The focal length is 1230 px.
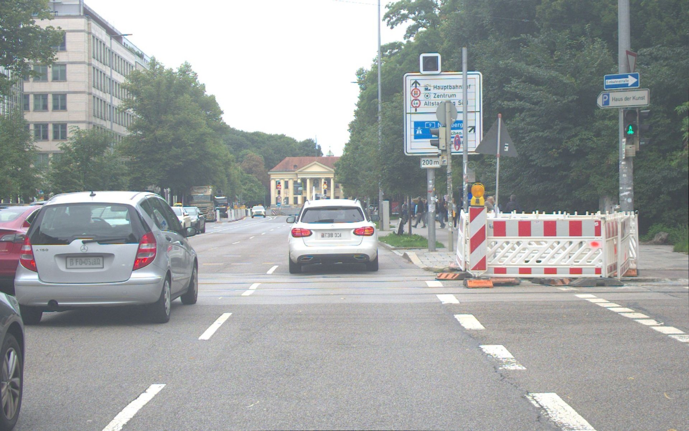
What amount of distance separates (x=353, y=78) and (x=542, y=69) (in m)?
8.78

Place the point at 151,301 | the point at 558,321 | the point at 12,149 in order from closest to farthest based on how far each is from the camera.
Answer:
the point at 151,301 < the point at 558,321 < the point at 12,149

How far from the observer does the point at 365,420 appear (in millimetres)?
8390

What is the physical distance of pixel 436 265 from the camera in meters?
26.8

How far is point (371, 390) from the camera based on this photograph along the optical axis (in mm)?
9705

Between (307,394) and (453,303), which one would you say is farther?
(453,303)

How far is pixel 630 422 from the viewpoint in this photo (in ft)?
27.2

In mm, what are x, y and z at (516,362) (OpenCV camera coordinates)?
(1614, 1390, 11358)

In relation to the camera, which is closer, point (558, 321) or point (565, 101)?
point (558, 321)

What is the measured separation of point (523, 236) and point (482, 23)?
43.5 metres

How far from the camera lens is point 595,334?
43.8 feet

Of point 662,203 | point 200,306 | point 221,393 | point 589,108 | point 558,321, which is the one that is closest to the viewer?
point 221,393

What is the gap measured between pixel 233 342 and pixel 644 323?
4.92 m

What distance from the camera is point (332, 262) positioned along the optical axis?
2355 cm

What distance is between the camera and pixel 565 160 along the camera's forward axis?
134 feet

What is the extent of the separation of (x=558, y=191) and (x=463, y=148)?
319 inches

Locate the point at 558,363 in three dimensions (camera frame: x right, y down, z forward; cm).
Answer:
(196, 138, 1119)

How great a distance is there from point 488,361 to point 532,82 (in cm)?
3344

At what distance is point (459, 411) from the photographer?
8.77 metres

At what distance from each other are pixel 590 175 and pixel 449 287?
22.2 m

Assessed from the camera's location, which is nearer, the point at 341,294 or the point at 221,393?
the point at 221,393

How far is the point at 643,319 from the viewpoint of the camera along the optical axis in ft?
48.5

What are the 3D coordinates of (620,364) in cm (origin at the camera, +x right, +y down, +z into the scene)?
(255, 139, 1126)
